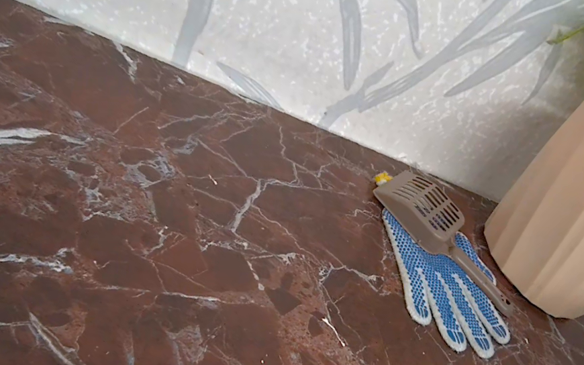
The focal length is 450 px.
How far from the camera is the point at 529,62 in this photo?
2.001 ft

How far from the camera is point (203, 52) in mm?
557

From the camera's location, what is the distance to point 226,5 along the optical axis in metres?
0.529

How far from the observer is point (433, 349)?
1.342 feet

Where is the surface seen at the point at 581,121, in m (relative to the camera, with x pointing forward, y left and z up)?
(0.495, -0.305, 0.058)

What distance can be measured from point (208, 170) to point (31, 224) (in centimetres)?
16.4

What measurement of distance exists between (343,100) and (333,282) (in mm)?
283

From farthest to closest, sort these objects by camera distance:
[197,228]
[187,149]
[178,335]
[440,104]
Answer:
[440,104] > [187,149] > [197,228] > [178,335]

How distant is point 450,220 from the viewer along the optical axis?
1.715 ft

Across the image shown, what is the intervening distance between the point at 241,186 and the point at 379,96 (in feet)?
0.881

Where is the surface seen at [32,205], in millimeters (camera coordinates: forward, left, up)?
(312, 182, -16)

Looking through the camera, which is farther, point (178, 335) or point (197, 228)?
point (197, 228)

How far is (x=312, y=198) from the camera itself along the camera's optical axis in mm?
477

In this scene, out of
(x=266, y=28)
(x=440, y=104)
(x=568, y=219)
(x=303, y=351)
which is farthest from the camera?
(x=440, y=104)

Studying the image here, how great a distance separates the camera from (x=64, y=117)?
0.386 m

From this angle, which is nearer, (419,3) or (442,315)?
(442,315)

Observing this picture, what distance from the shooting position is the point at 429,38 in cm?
57.7

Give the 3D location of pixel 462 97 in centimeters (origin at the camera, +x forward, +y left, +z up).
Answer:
(63.1, -23.0, 10.4)

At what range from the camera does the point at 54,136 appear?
1.194ft

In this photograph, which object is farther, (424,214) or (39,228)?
(424,214)

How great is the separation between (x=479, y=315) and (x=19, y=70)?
0.493 meters

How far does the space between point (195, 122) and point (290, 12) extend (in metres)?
0.174

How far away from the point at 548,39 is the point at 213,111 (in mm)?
428
